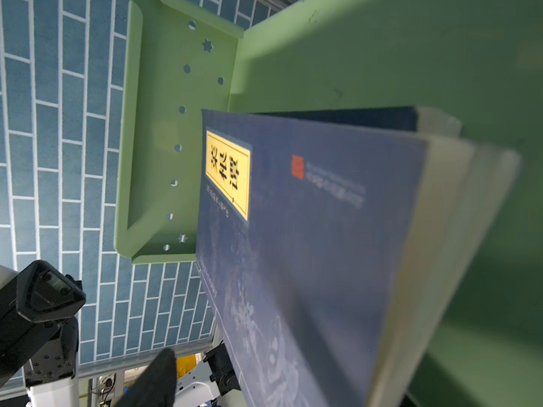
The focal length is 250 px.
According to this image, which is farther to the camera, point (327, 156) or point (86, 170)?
point (86, 170)

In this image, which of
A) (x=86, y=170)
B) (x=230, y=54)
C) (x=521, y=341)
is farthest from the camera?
(x=86, y=170)

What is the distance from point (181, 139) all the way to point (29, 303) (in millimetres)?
206

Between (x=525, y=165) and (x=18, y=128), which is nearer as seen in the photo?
(x=525, y=165)

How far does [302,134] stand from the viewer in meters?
0.086

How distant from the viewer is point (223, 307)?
0.173 meters

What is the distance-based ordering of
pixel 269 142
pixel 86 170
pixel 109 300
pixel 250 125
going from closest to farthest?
pixel 269 142 → pixel 250 125 → pixel 86 170 → pixel 109 300

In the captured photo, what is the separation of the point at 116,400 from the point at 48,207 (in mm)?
639

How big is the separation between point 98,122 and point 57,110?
7.1cm

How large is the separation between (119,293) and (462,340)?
80.8 cm

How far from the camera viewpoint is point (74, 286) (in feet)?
0.891

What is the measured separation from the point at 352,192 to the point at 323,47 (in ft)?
0.332

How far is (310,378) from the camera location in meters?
0.084

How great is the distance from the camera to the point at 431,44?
9.1 cm

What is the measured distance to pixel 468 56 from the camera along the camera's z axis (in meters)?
0.082

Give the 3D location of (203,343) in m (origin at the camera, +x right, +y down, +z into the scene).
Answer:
(-0.252, 0.485, 0.905)

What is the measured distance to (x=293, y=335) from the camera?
93 mm

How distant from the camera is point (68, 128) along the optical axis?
1.678ft

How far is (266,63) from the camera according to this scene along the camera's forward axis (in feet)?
0.603

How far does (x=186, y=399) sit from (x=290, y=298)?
0.546m

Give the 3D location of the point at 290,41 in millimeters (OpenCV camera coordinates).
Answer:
(11, -93, 162)

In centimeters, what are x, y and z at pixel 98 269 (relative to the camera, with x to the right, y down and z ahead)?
(-45.4, 16.2, 63.5)

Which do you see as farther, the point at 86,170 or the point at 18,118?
the point at 86,170
